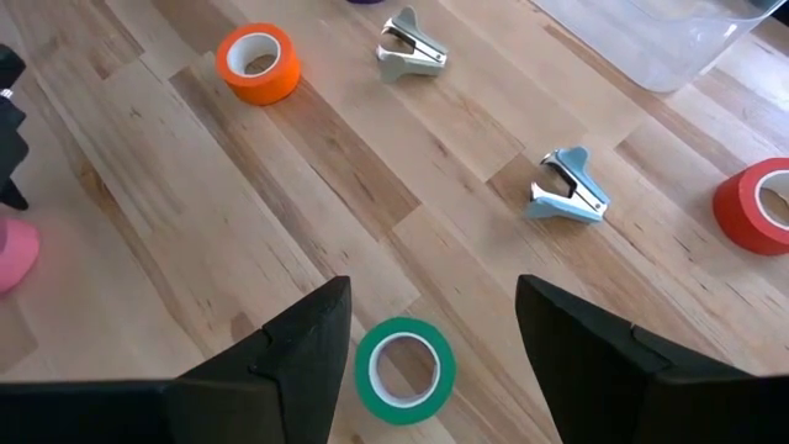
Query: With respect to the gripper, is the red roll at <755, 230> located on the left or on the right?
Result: right
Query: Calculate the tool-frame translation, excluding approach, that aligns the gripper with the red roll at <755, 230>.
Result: right 215 mm, down 37 mm
